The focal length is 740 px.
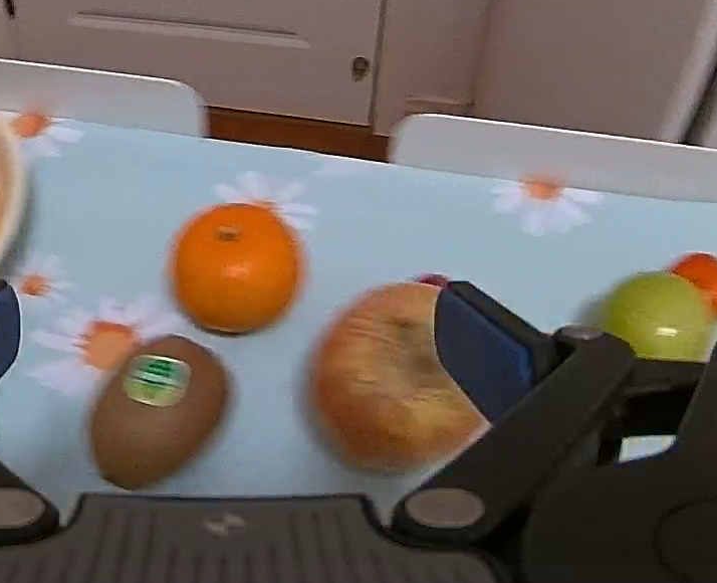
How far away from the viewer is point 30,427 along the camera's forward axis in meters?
0.29

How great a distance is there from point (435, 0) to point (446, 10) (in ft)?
0.10

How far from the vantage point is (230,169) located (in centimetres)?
39.3

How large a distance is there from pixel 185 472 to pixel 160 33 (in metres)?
1.28

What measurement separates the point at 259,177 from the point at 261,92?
1160 mm

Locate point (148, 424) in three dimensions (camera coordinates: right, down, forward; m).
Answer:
(-0.075, 0.051, 0.268)

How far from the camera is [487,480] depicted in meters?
0.07

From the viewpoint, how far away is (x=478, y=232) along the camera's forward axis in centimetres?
38.4

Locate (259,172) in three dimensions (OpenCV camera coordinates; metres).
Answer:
(-0.052, -0.063, 0.393)

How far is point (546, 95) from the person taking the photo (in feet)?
2.72

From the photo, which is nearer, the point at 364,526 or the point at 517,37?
the point at 364,526

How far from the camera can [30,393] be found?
304mm

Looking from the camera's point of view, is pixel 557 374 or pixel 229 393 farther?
pixel 229 393

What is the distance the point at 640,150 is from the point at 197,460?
271 millimetres

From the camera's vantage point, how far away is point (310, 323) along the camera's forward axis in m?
0.34

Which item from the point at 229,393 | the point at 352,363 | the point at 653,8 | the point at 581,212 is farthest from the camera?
the point at 653,8

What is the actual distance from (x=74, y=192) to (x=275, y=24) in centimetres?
107.2

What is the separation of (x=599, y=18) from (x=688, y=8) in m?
0.21

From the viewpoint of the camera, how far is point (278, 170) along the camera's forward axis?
394 millimetres

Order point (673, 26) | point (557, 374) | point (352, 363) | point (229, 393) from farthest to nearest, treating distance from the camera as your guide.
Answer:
point (673, 26)
point (229, 393)
point (352, 363)
point (557, 374)

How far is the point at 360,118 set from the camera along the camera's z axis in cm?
151.7

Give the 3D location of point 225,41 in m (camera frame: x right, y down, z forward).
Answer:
(-0.256, -0.485, 1.389)

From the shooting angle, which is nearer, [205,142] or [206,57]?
[205,142]
